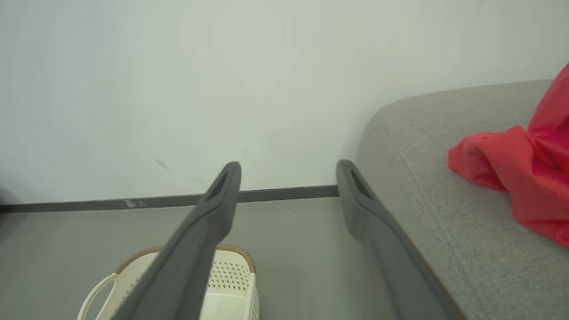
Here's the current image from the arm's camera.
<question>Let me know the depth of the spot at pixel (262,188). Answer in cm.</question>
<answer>Roughly 69.7 centimeters.</answer>
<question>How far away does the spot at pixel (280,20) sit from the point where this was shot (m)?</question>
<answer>Somewhere near 0.425 meters.</answer>
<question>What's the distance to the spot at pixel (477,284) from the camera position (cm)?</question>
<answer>I'd estimate 19.2 centimeters.</answer>
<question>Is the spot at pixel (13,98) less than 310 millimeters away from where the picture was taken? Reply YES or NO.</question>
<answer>NO</answer>
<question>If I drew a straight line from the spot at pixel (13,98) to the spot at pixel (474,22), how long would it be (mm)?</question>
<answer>Best guess: 1024 millimeters.</answer>
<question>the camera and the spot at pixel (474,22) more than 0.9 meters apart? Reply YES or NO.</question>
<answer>NO</answer>
